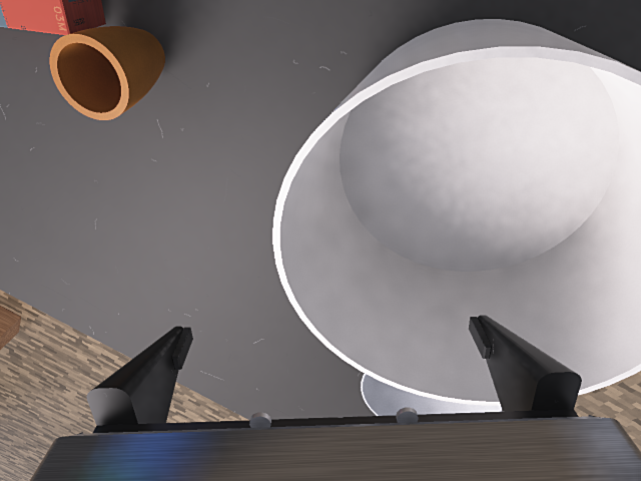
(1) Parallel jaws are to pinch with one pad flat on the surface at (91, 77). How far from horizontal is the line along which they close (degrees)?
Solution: 6
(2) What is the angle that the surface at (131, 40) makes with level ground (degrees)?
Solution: 83
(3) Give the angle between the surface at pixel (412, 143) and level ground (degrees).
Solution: 0
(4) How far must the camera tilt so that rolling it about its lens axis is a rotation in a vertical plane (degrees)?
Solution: 52
